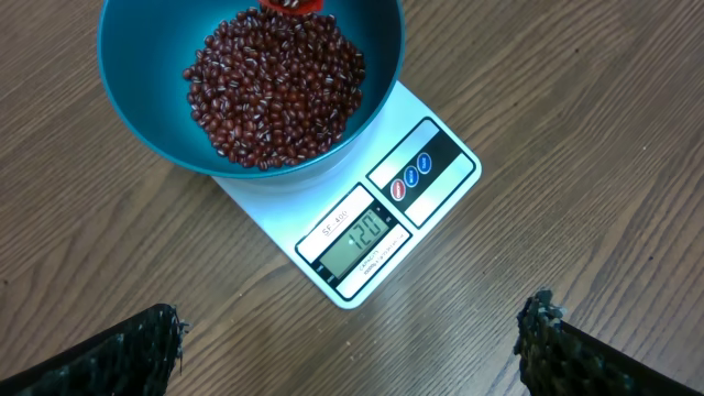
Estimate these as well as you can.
Q1. I want to know how far the point at (x=107, y=129) is from the camera.
A1. 0.290 metres.

Q2. how far away is the point at (x=516, y=200) from the camera in this shot
A2. 0.284 metres.

Q3. I want to know how far the point at (x=627, y=121) is from the camera.
A3. 0.297 metres.

Q4. how far away is the point at (x=349, y=222) from the camera in this shot
A4. 0.259 metres.

Q5. Compute the depth of the point at (x=383, y=31) in camera coordinates.
A5. 0.224 metres.

Q6. i need the depth for the point at (x=635, y=101)
A6. 0.301 metres.

Q7. Depth of the point at (x=651, y=110) from the viewer?
A7. 0.299 metres.

